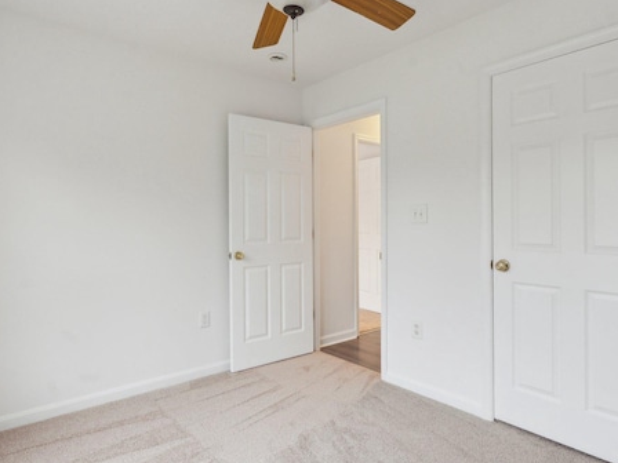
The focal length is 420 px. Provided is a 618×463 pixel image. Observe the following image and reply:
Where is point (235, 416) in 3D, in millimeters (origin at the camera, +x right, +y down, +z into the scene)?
(-446, 1112, 2529)

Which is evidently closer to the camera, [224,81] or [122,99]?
[122,99]

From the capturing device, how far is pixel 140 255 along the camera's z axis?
286 centimetres

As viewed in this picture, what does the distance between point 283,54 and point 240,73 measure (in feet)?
1.69

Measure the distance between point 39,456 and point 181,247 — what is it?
1452mm

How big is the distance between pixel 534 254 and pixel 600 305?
38 cm

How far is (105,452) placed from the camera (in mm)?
2145

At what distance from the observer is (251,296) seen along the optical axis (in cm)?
333

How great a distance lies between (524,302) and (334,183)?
82.1 inches

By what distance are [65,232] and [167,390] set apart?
1280mm

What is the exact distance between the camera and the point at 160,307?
9.70ft

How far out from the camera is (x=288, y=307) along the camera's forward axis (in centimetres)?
355

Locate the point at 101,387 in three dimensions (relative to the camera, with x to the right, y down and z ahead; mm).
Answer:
(-1354, 1017, 2716)

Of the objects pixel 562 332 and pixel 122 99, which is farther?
pixel 122 99

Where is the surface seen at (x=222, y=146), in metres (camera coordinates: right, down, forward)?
(-0.68, -0.67, 3.24)

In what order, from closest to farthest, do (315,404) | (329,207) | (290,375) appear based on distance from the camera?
(315,404) → (290,375) → (329,207)

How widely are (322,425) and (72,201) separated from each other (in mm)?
2028

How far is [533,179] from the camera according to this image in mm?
2300

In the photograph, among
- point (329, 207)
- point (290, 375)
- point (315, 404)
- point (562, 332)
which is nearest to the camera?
point (562, 332)

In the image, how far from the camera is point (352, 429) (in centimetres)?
238

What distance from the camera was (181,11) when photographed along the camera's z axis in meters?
2.37

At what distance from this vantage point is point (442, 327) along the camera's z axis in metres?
2.74

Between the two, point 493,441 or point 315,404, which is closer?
point 493,441
